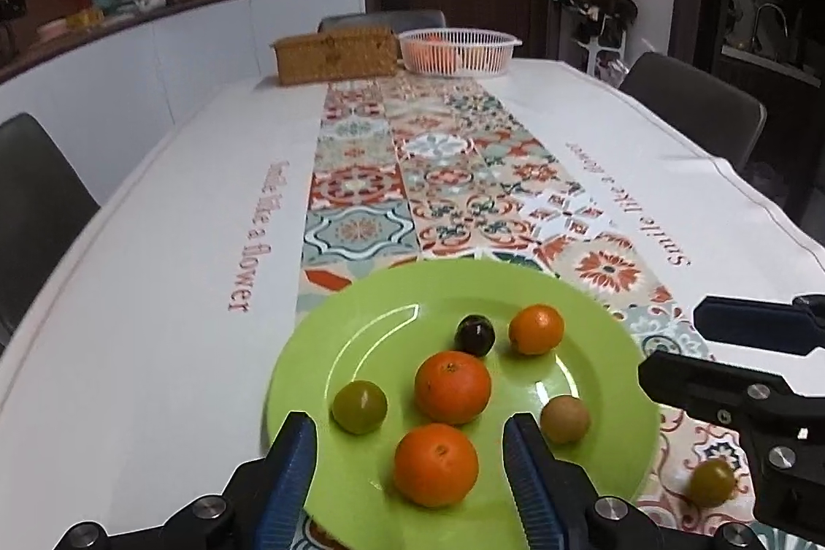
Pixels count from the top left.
Can you tell how far the green plate at pixel x=616, y=456 is from the camera?
Answer:
207 mm
If I'm looking through this camera, how far away is the white basket at pixel x=459, y=50?
Answer:
811 mm
How far from the camera would you say the brownish fruit at pixel x=565, y=419 is?
Answer:
215 mm
In the actual world, the brownish fruit at pixel x=565, y=419 is how far from the wicker box at pixel x=335, y=58?
Answer:
861 mm
Find the true width of the green fruit at pixel x=358, y=406.
Answer:
28 mm
Quick one: the wicker box at pixel x=335, y=58 or the green fruit at pixel x=358, y=406, which is farther out from the camera?
Answer:
the wicker box
